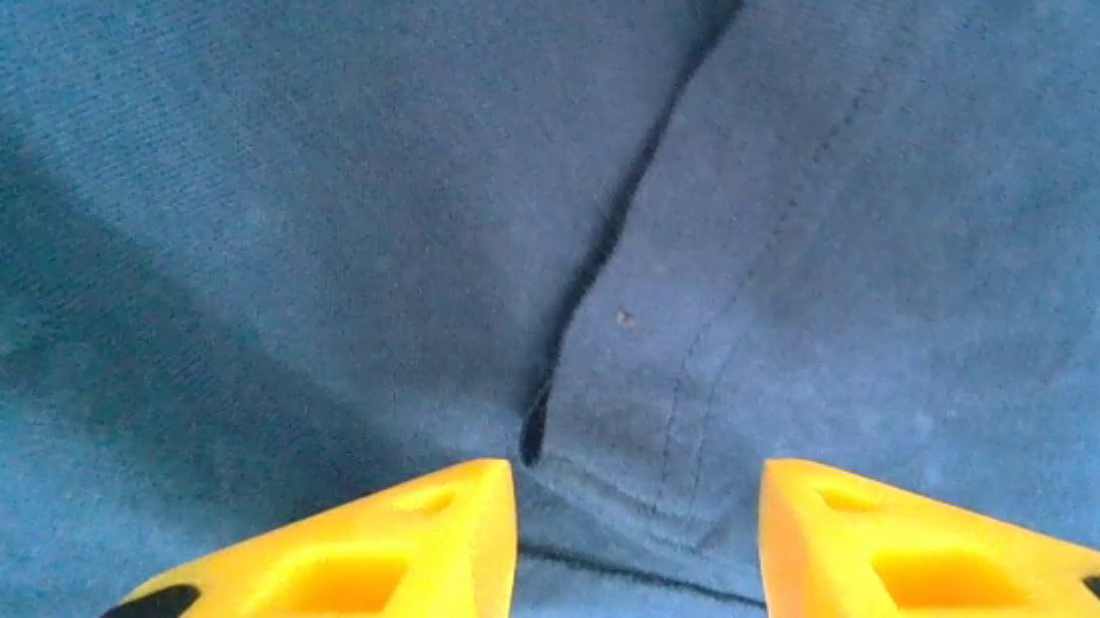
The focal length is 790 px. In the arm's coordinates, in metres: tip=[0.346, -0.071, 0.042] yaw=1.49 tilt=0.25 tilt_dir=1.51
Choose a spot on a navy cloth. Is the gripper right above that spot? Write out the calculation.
Navy cloth: at (631, 109)
Spot straight below the gripper: (598, 390)
Error right in the image: about 0.005 m
Error up in the image: about 0.042 m
Image right, in the arm's axes = (cos(yaw), sin(yaw)) = (cos(1.49), sin(1.49)) = (0.081, 0.997)
Image up, in the arm's axes = (-sin(yaw), cos(yaw)) = (-0.997, 0.081)
Move = error right * image right + error up * image up = 0.005 * (0.081, 0.997) + 0.042 * (-0.997, 0.081) = (-0.041, 0.008) m
Target = tip + move = (0.346, -0.071) + (-0.041, 0.008) = (0.305, -0.063) m
Length of the move = sqrt((-0.041)^2 + 0.008^2) = 0.042 m
Lined up (within 0.02 m)? 0.042 >= 0.02, so no
